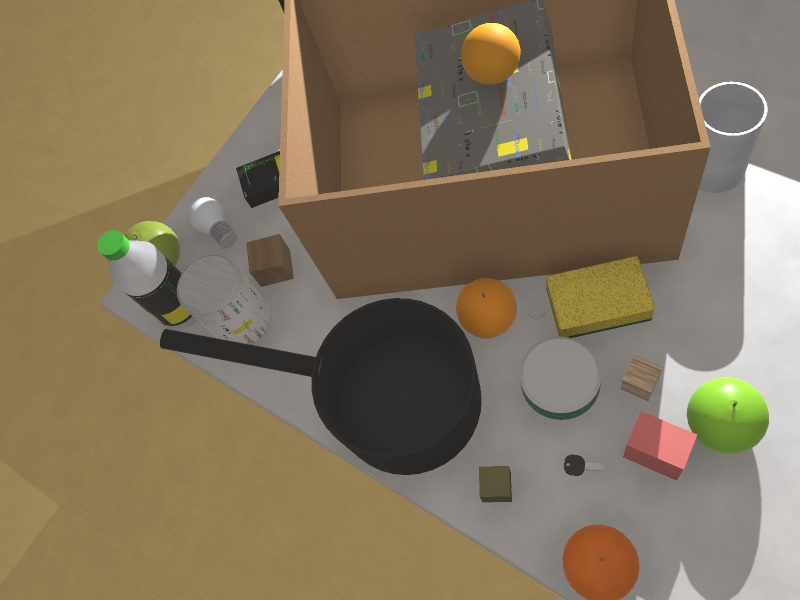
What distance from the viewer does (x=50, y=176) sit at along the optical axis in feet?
6.43

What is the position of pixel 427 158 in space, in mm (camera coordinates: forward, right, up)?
(855, 30, 153)

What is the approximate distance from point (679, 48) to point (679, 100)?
0.162 ft

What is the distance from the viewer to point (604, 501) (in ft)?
2.64

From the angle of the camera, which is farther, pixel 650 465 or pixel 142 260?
pixel 142 260

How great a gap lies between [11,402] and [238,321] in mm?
1071

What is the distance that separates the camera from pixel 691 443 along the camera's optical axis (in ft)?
2.50

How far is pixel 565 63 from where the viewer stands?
3.357 ft

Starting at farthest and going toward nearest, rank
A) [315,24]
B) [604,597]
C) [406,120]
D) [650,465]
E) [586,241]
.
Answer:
[406,120] > [315,24] > [586,241] > [650,465] > [604,597]

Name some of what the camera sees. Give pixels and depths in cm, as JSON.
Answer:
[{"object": "block", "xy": [659, 445], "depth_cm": 76.7}, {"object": "cube", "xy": [641, 377], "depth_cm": 81.9}]

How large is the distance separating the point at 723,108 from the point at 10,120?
6.023ft

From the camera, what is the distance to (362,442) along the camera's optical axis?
87.4cm

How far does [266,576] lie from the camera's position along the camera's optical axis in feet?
4.79

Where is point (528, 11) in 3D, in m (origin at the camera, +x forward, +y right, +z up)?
(0.876, 0.142, 0.320)

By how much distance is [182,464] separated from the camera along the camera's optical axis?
1.58 metres

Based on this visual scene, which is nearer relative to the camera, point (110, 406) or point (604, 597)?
point (604, 597)

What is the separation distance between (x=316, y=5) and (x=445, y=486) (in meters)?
0.56

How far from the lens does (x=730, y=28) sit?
101.3cm
